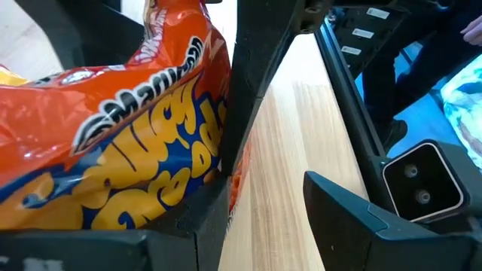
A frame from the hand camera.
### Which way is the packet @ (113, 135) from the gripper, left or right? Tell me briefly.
My answer: left.

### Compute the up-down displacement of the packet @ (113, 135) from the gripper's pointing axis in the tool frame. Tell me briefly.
Approximately 33 millimeters up.

